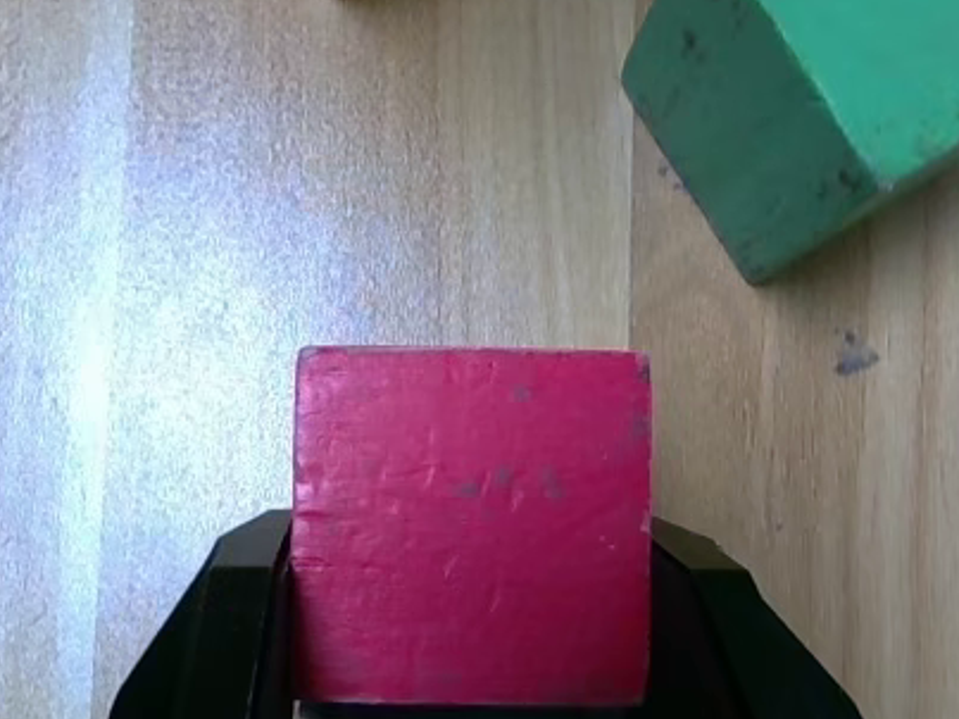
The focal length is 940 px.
Q: open gripper how much for the red block at (472, 484) (centimeters)? Leave out the unit.
A: 4.1
Q: Using depth, how far is the red block at (472, 484) from the green block at (810, 67) (centimeters)? Leave out the unit.
A: 6.5
